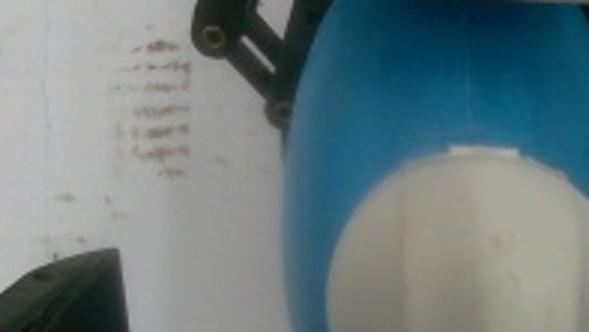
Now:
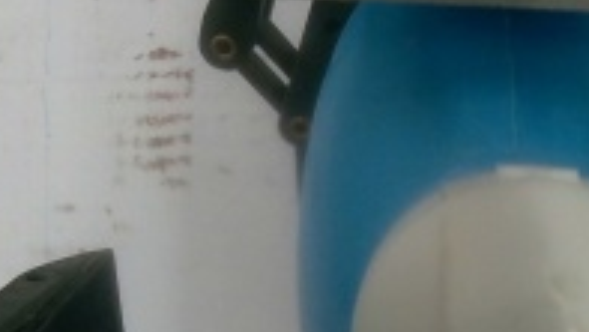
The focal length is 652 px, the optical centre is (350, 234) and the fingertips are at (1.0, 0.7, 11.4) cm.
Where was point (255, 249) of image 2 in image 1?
[251, 237]
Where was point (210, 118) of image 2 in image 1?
[207, 109]
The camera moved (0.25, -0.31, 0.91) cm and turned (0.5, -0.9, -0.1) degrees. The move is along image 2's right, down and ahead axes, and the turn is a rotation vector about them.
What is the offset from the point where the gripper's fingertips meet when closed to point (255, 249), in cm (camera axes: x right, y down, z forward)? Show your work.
Same point in image 1: (251, 237)
Lens distortion: small
Without the rotation = (251, 237) rotated by (-0.5, 0.9, 0.1) degrees = (261, 243)
Shift in x = 261 - 255 = 6 px, too small to triangulate
Depth by eye ≈ 33.5 cm
Right of the camera = (x - centre x) * depth / focal length = (255 - 350) * 33.5 / 652 = -4.9 cm
Down from the camera = (y - centre y) * depth / focal length = (249 - 234) * 33.5 / 652 = 0.8 cm
Offset = (right, down, depth) - fingertips = (-4.9, 0.8, 33.5) - (1.0, 0.7, 11.4) = (-5.9, 0.1, 22.1) cm
If I closed now, would that point be between the fingertips? no
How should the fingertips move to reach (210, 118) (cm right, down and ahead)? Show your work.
Same point in image 1: (207, 109)
Lens distortion: small
Without the rotation = (207, 109) rotated by (-0.5, 0.9, 0.1) degrees = (218, 115)
Shift in x = 218 - 210 = 8 px, too small to triangulate
Depth by eye ≈ 33.3 cm
Right of the camera = (x - centre x) * depth / focal length = (210 - 350) * 33.3 / 652 = -7.2 cm
Down from the camera = (y - centre y) * depth / focal length = (118 - 234) * 33.3 / 652 = -5.9 cm
Offset = (right, down, depth) - fingertips = (-7.2, -5.9, 33.3) - (1.0, 0.7, 11.4) = (-8.2, -6.6, 21.9) cm
If I closed now, would that point be between the fingertips? no
